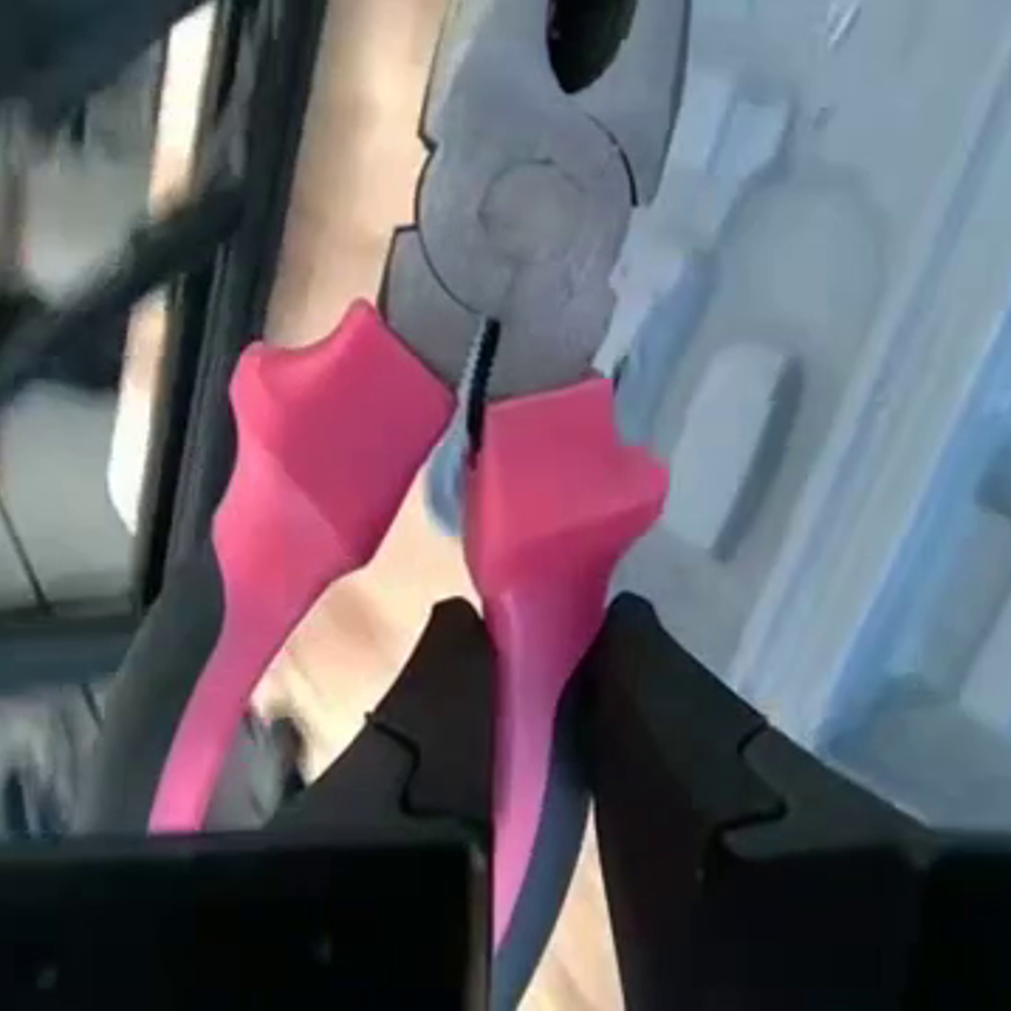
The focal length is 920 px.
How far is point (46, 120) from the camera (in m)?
0.186
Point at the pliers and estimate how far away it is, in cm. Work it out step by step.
Pixel: (487, 320)
Endpoints: (243, 359), (656, 518)
Span in pixels = √((656 - 243)² + (518 - 359)²) = 443 px
Actual span ≈ 4.7 cm
Depth = focal length · actual span / span in pixels = 920 · 4.7 / 443 = 9.8 cm
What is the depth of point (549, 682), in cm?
9.7
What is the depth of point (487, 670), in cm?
8.6
